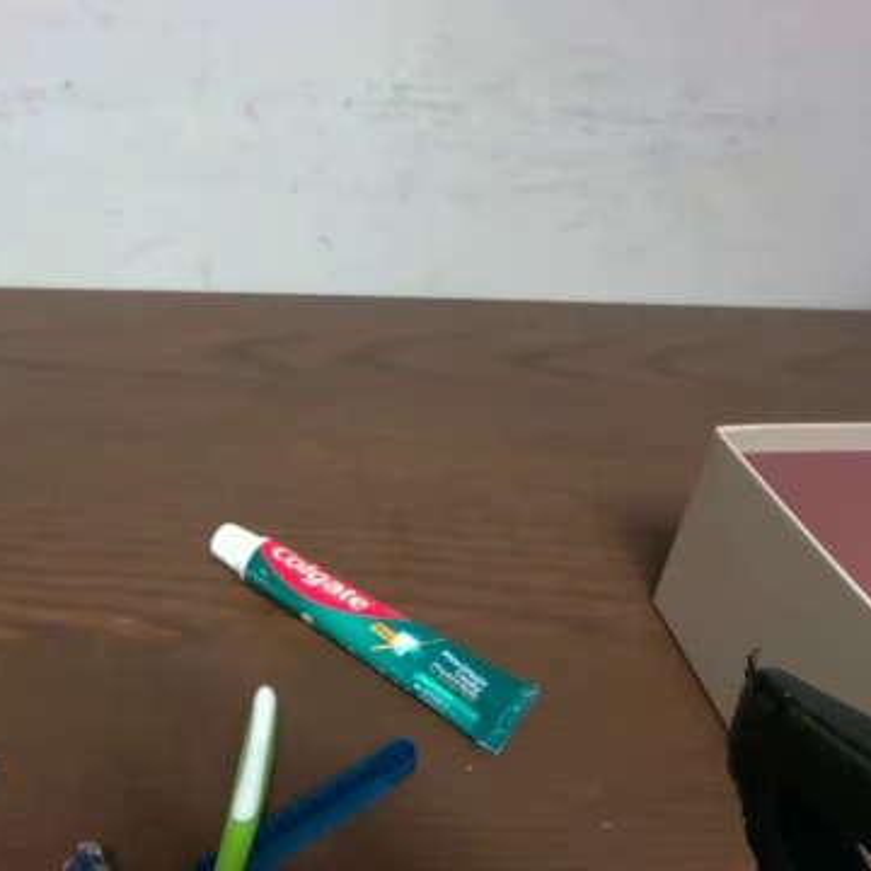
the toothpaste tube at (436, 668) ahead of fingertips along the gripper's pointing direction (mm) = 153
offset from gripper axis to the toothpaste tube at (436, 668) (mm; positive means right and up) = (+36, -133)
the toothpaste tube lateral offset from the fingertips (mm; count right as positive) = +36
